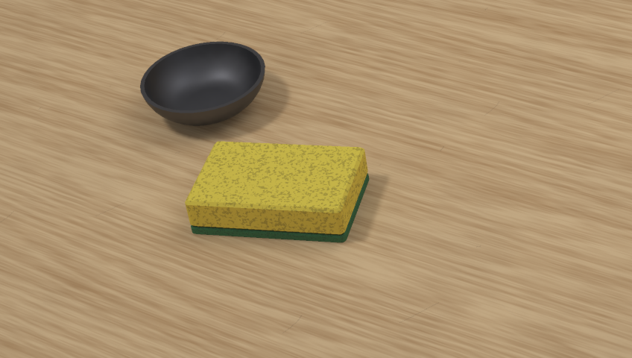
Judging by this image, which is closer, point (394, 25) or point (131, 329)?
point (131, 329)

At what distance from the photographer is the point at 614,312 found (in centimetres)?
92.0

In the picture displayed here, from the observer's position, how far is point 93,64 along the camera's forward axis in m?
1.221

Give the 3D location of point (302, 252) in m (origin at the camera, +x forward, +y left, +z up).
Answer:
(1.005, 0.009, -0.046)

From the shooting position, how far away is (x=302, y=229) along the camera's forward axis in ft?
3.303

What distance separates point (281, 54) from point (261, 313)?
29.0 centimetres

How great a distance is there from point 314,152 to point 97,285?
165mm

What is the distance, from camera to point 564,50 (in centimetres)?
114.4

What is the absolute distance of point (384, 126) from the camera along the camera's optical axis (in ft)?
3.612

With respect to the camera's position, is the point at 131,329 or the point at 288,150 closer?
the point at 131,329

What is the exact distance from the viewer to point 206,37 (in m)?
1.229

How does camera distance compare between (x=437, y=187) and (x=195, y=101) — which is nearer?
(x=437, y=187)

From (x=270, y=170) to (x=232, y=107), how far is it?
89 mm

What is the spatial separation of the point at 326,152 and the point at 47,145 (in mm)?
224

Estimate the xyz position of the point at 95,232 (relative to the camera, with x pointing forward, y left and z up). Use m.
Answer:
(1.052, 0.146, -0.035)

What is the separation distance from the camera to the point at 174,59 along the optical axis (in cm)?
116.6

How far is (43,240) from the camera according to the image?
3.455 ft
